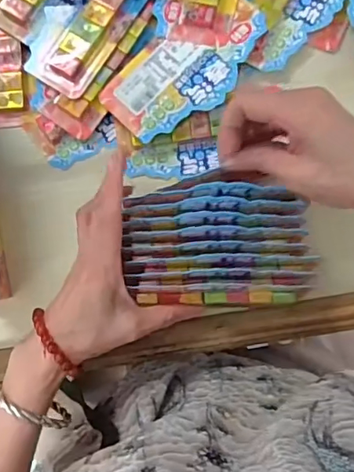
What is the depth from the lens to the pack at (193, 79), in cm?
42.2
